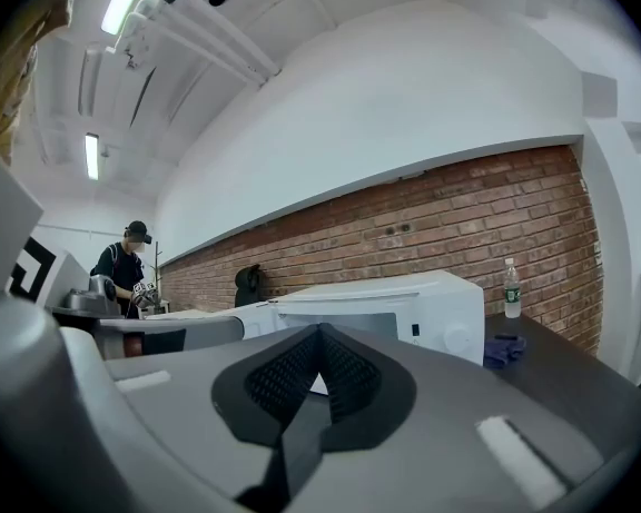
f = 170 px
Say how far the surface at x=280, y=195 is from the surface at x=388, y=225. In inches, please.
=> 23.8 inches
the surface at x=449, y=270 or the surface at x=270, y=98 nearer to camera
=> the surface at x=449, y=270
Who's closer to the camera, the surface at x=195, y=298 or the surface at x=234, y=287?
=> the surface at x=234, y=287
